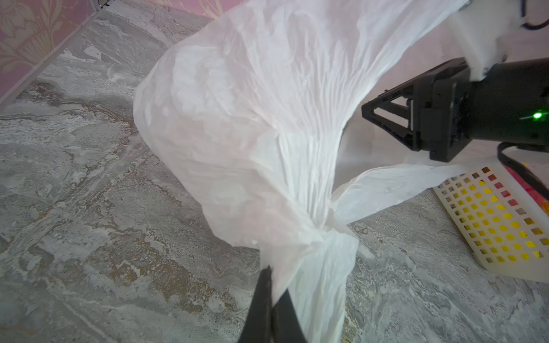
Estimate how far from the lens the spot at pixel (391,213) is.

29.0 cm

Depth of the spot at pixel (367,252) from the viewer?

25.0 cm

Can you tell if the spot at pixel (417,12) is more than 6 cm away from the camera? Reply YES or NO.

YES

What's the camera depth reading for the spot at pixel (423,310)?

23.0 cm

What distance is there between the spot at pixel (415,315) and the spot at pixel (50,211)?

41.0 cm

Which sits in front relative to the camera, the spot at pixel (50,211) or the spot at pixel (415,315)?

the spot at pixel (50,211)

need distance the spot at pixel (417,12) to the spot at pixel (243,250)

23.7 cm

